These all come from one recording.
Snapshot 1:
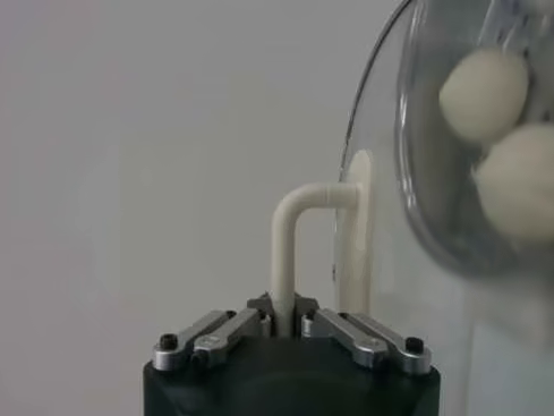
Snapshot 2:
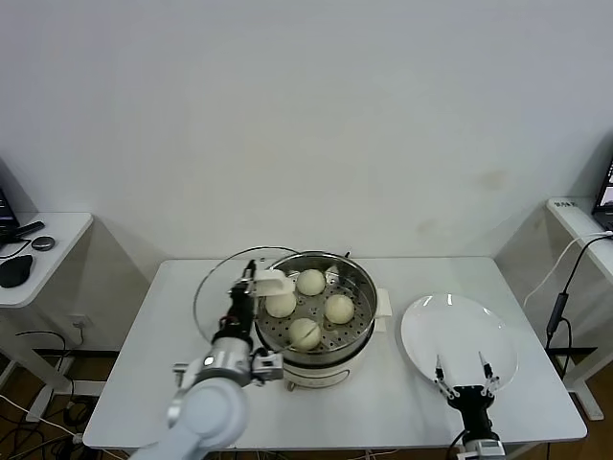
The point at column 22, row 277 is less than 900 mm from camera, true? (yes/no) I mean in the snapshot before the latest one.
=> Yes
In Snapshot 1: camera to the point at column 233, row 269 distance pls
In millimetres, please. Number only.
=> 579
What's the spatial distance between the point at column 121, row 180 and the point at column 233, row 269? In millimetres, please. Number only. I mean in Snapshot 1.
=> 218
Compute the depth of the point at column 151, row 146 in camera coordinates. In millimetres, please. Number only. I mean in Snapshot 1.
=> 557
